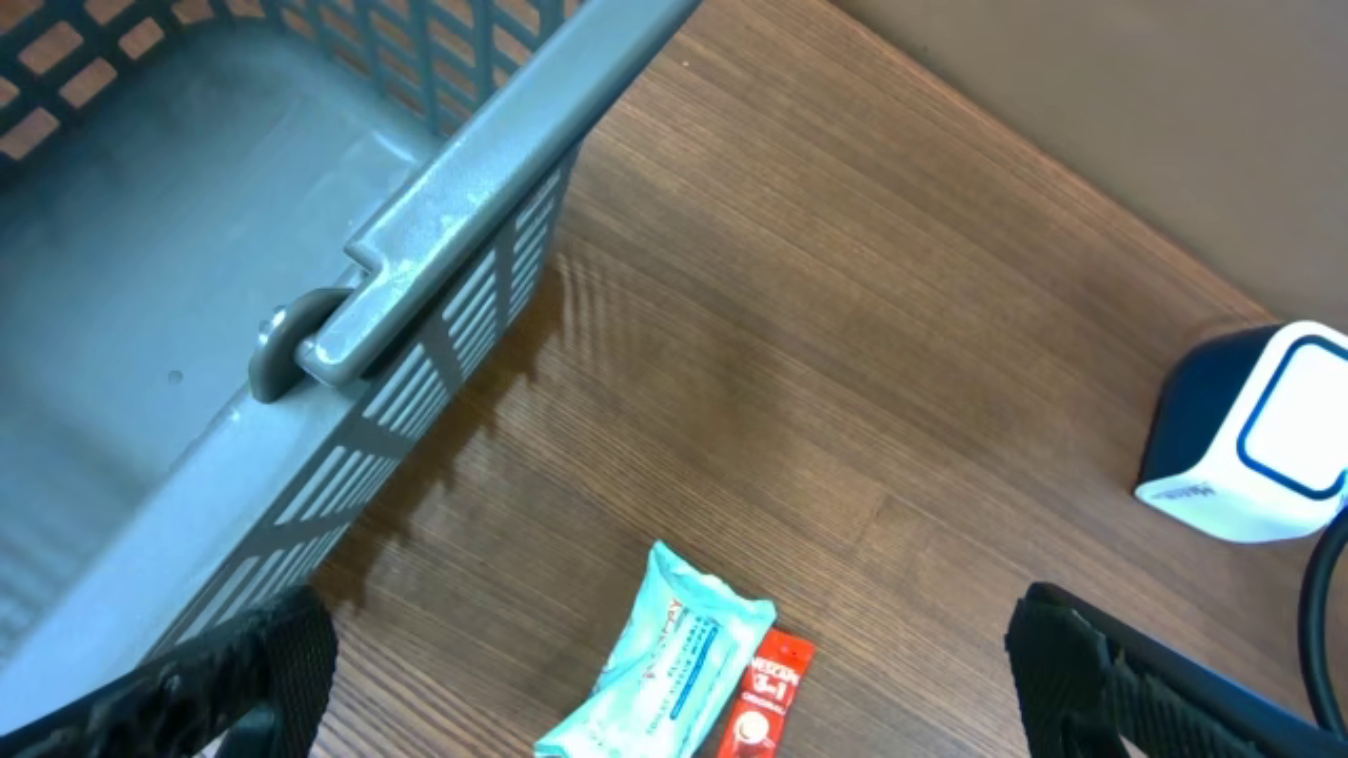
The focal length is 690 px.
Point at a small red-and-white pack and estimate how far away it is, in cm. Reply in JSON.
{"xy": [774, 674], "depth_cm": 37.6}
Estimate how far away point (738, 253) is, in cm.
43.3
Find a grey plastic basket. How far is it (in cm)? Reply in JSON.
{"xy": [245, 137], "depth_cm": 36.8}
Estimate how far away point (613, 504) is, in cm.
38.8
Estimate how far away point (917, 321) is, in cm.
44.5
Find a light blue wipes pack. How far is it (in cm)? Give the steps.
Position in the image: (696, 630)
Edge pixels: (612, 654), (715, 715)
Size in the image = √((715 - 612)² + (715 - 654)²) = 120 px
Physical size ≈ 6.2 cm
Distance = focal length × physical size / size in the image = 690 × 6.2 / 120 = 35.6 cm
